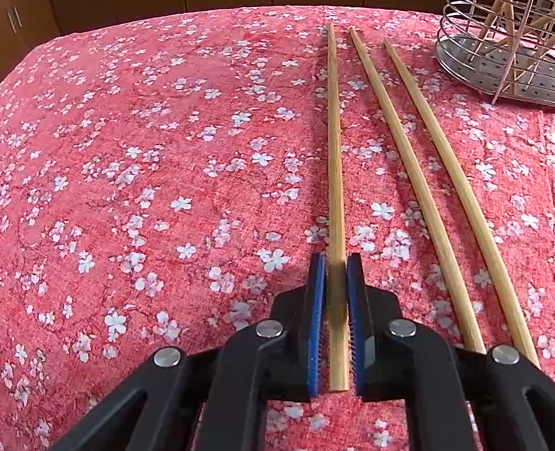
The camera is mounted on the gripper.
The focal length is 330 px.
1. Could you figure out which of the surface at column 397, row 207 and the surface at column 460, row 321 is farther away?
The surface at column 397, row 207, by depth.
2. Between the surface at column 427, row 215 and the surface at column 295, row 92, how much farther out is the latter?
Around 59 mm deeper.
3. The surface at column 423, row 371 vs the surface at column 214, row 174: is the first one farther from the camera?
No.
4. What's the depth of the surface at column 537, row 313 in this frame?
108 mm or so.
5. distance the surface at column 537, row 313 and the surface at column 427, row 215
approx 70 mm
